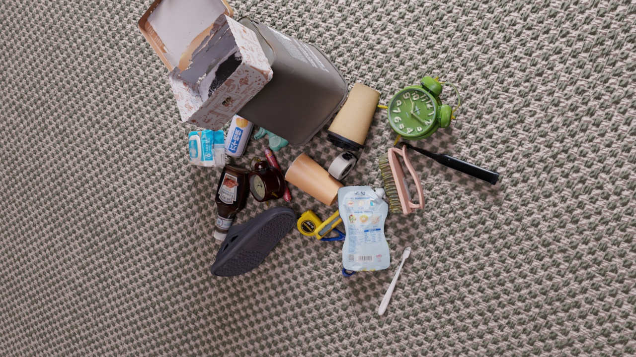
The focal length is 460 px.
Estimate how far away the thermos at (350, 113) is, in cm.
99.1
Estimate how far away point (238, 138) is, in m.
1.091
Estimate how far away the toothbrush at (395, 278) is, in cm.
102.7
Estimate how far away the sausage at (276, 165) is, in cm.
110.9
